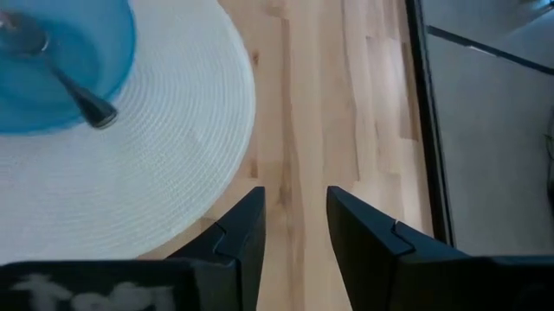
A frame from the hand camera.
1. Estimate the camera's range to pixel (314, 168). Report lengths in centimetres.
Approx. 35.7 cm.
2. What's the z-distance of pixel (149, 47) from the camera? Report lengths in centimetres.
Approx. 30.8 cm.
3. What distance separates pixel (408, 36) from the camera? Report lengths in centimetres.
Approx. 48.0 cm.
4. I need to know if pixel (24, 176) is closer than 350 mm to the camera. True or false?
True.
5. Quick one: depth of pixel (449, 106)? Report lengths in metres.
Approx. 1.825 m.
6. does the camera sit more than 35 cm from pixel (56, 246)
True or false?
False.
